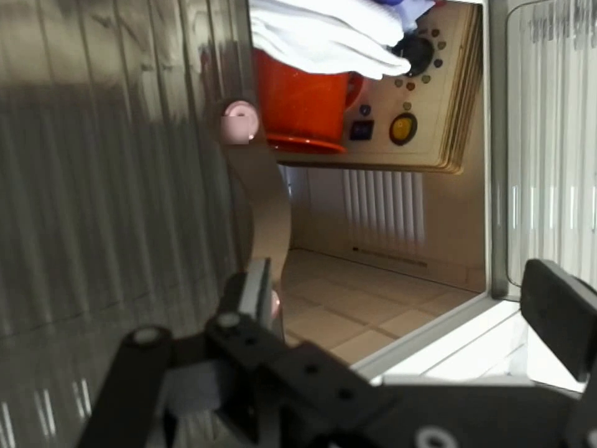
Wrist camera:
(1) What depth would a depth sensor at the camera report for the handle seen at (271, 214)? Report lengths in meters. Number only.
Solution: 0.19
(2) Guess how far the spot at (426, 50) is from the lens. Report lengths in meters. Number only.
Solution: 0.30
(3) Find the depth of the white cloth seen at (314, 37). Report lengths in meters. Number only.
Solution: 0.25
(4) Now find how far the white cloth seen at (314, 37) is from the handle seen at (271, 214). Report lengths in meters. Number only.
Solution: 0.12
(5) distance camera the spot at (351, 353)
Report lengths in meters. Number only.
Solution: 0.29
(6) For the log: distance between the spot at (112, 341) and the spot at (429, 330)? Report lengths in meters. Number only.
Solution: 0.19
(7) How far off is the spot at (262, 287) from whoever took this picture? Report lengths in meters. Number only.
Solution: 0.14
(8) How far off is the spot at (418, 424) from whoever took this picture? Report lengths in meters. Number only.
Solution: 0.08
